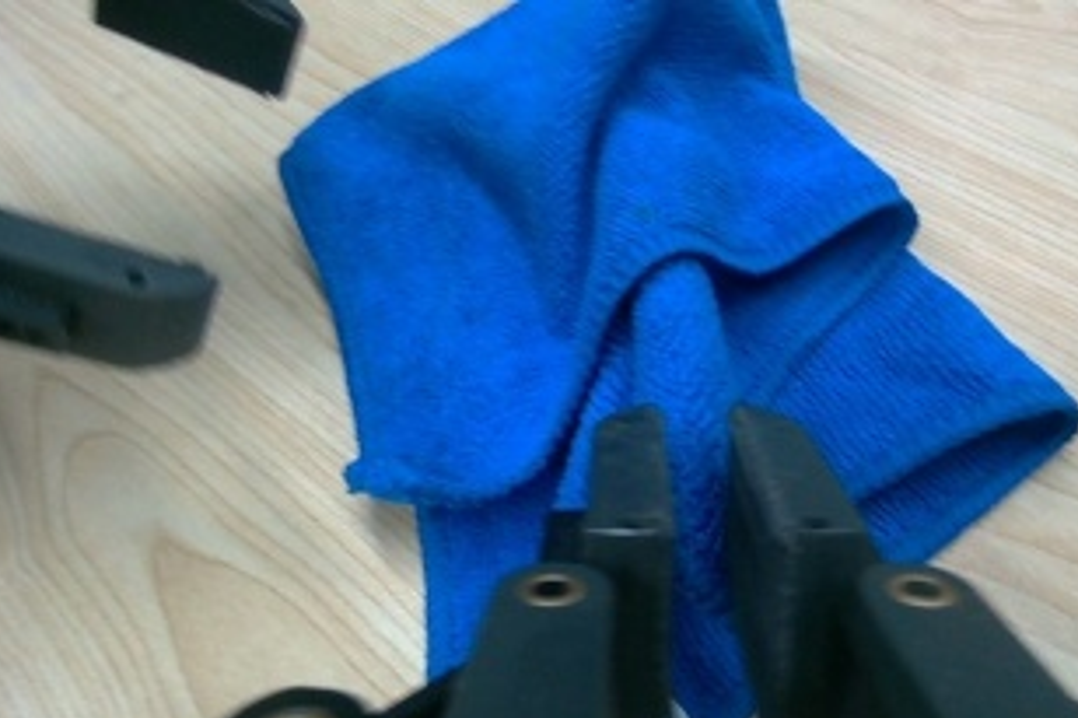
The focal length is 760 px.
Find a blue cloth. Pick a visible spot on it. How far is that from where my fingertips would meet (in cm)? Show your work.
Where the fingertips would meet: at (688, 464), depth ≈ 11.2 cm
Blue cloth: at (607, 236), depth ≈ 15.4 cm
Forward = object depth - fingertip depth = 15.4 - 11.2 = 4.2 cm
Right of the fingertips ≈ -1.3 cm
Down from the fingertips ≈ -4.3 cm
Straight-line distance = √(forward² + right² + down²) = √(4.2² + (-1.3)² + (-4.3)²) = 6.1 cm
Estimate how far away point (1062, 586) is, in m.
0.13
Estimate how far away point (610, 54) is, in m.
0.17
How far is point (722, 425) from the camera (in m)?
0.11
